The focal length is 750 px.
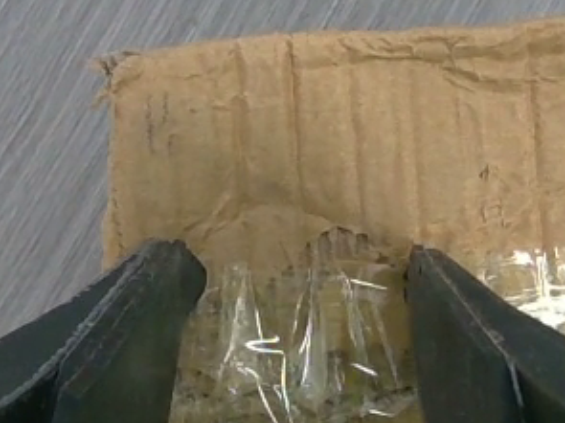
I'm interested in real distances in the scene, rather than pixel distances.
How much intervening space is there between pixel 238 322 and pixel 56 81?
228 millimetres

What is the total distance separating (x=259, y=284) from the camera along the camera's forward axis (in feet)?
0.488

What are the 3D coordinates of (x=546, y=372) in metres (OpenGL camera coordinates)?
(0.029, -0.018, -0.083)

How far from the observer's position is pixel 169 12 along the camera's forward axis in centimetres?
33.5

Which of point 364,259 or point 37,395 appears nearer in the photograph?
point 37,395

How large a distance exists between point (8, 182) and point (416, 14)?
19.6 centimetres

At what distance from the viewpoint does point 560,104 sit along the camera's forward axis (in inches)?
5.65

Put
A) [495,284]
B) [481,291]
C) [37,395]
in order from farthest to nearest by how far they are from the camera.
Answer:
[495,284] > [481,291] > [37,395]

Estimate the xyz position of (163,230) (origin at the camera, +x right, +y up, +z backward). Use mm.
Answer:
(-23, -4, -150)

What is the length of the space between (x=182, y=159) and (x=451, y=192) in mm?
53

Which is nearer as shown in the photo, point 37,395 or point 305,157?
point 37,395

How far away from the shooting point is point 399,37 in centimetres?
14.8

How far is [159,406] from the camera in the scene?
0.436ft

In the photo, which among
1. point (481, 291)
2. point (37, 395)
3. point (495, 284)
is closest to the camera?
point (37, 395)

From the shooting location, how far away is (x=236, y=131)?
149mm

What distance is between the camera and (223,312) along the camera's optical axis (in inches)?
5.83

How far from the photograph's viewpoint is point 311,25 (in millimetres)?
326

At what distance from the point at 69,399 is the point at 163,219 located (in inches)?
2.71

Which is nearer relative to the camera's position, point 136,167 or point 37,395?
point 37,395

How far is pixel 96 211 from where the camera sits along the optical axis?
1.097 ft

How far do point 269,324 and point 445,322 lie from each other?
43mm

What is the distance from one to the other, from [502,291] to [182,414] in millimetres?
65

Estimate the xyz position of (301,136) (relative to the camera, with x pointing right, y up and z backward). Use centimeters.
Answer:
(0.4, 1.5, -14.7)
